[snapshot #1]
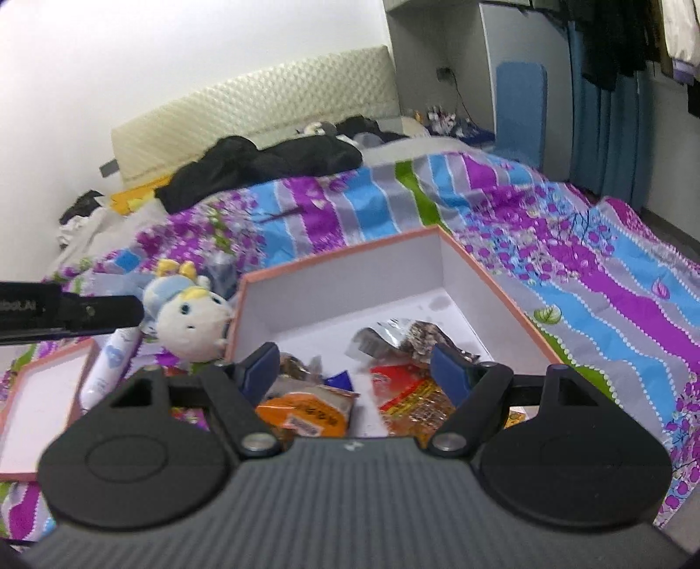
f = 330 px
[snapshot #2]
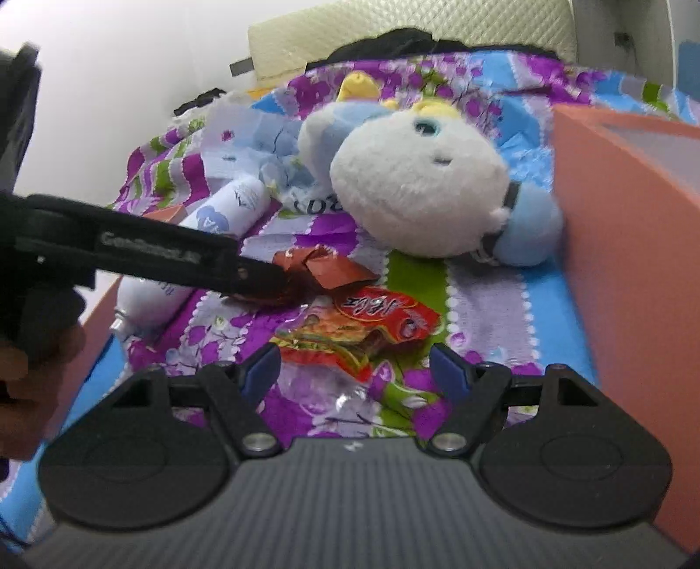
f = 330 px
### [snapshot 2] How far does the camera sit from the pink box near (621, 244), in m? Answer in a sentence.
The pink box near (621, 244) appears at a camera distance of 0.117 metres.

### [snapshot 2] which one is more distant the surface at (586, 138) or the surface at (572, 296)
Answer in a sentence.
As for the surface at (586, 138) and the surface at (572, 296), the farther away is the surface at (572, 296).

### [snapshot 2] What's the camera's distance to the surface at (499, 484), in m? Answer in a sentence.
The z-distance from the camera to the surface at (499, 484) is 0.042 metres.

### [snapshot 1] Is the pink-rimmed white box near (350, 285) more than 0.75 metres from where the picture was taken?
nope

